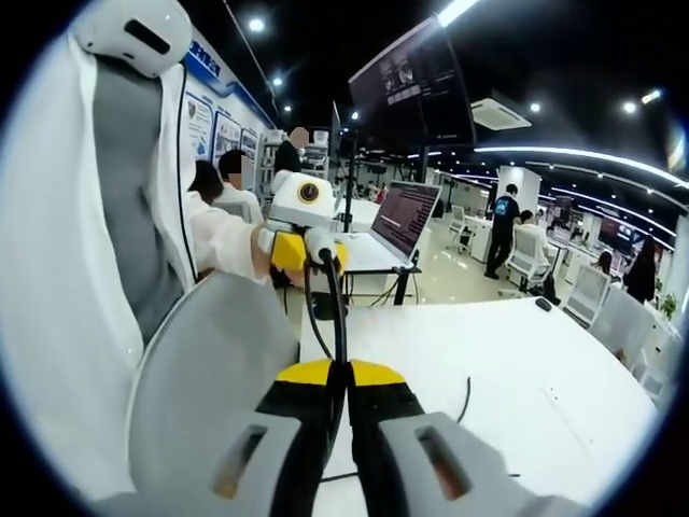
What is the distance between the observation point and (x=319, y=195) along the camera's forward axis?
0.262 meters

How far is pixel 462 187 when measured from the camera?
5256 mm

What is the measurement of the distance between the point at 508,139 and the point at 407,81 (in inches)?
194.95

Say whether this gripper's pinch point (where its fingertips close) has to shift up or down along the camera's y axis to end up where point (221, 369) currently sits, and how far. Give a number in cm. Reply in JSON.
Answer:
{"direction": "down", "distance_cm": 8.3}

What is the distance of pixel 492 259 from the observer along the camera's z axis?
125.47 inches

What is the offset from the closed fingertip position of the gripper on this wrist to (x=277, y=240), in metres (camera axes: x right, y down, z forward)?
(-0.059, -0.077, 0.054)

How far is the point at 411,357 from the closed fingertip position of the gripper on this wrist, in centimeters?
43.4

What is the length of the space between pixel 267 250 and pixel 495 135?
5.391 m

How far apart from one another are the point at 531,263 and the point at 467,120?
2.577 m

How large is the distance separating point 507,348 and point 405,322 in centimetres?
34.0

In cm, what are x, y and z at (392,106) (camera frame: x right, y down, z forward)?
(15.8, -50.2, 60.6)

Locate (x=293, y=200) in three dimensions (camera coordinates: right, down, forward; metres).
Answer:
(-0.059, -0.069, 0.254)

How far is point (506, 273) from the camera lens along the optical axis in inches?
130.64

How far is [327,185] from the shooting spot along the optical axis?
10.44 inches

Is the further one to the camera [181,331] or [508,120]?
[508,120]

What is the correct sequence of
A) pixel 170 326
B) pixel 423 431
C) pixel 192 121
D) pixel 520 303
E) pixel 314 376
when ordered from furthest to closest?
1. pixel 192 121
2. pixel 520 303
3. pixel 170 326
4. pixel 314 376
5. pixel 423 431

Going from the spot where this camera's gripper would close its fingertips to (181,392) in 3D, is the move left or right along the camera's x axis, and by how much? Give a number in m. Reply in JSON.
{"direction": "left", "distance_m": 0.169}

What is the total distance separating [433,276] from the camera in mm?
3133

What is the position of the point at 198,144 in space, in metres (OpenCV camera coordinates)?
(-1.516, -1.200, 1.790)

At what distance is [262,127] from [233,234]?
16.095ft

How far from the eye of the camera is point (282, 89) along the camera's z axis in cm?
333.6

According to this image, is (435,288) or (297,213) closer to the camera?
(297,213)

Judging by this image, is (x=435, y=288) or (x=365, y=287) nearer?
(x=365, y=287)

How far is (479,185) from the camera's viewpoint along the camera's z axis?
16.690ft

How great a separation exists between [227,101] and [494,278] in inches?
189.23

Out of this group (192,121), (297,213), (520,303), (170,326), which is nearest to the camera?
(170,326)

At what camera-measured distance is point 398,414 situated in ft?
0.202
